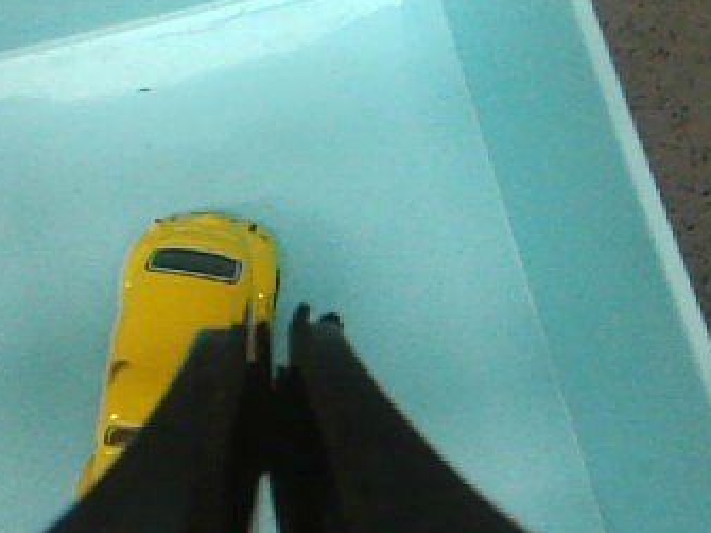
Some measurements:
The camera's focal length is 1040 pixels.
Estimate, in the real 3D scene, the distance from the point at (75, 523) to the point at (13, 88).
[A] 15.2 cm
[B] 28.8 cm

B

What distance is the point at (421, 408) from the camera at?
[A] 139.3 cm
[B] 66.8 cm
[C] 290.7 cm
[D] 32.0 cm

D

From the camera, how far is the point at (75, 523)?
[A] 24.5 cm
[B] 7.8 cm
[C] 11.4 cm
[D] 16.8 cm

B

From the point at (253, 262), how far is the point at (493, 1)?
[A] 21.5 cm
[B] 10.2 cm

B

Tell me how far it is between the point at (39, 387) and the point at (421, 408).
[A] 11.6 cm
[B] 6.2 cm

A

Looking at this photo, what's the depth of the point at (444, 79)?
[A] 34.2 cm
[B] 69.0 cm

A

